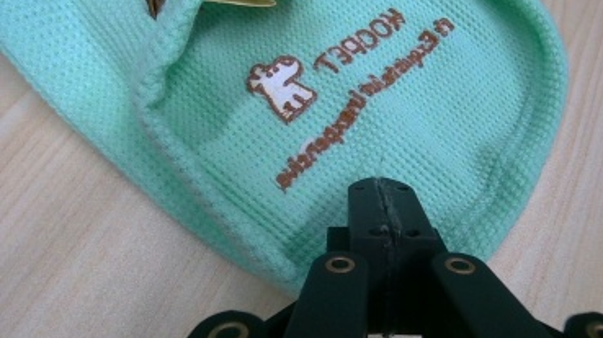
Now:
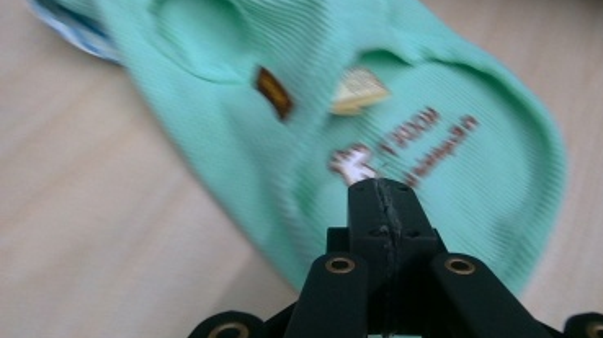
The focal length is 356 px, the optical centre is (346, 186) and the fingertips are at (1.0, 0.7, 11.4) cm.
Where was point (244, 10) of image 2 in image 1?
out of view
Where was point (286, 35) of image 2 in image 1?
out of view
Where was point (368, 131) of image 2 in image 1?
[301, 40]
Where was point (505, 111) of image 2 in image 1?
[490, 10]
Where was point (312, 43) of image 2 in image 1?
out of view
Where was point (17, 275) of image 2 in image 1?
out of view
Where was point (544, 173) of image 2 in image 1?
[538, 86]
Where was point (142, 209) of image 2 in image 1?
out of view
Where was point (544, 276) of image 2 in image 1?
[534, 205]
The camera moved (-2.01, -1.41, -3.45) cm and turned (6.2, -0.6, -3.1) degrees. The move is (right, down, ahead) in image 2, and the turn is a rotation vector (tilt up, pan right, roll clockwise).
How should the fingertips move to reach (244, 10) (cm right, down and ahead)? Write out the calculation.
Same point in image 1: out of view, so can't triangulate
Estimated depth: about 17.5 cm
Right of the camera = (x - centre x) * depth / focal length = (244 - 346) * 17.5 / 356 = -5.0 cm
Down from the camera = (y - centre y) * depth / focal length = (10 - 186) * 17.5 / 356 = -8.7 cm
From the fingertips = (right, down, depth) - fingertips = (-5.0, -8.7, 17.5) - (1.0, 0.7, 11.4) = (-6.0, -9.4, 6.1) cm
Would closing now pinch that exact spot? no
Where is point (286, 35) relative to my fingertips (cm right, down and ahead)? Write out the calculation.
Same point in image 1: out of view, so can't triangulate
Estimated depth: about 17.5 cm
Right of the camera = (x - centre x) * depth / focal length = (286 - 346) * 17.5 / 356 = -2.9 cm
Down from the camera = (y - centre y) * depth / focal length = (35 - 186) * 17.5 / 356 = -7.4 cm
From the fingertips = (right, down, depth) - fingertips = (-2.9, -7.4, 17.5) - (1.0, 0.7, 11.4) = (-3.9, -8.1, 6.1) cm
Would closing now pinch that exact spot? no
